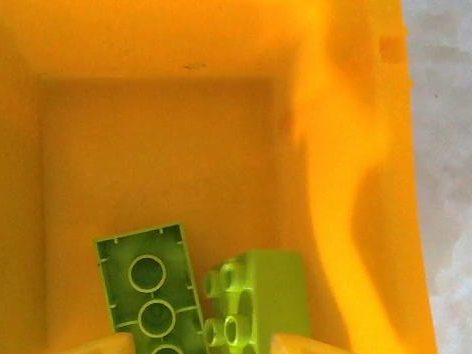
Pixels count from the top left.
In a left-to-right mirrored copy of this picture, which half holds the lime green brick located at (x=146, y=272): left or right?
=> Right.
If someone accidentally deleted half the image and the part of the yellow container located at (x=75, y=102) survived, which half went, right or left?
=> Right.
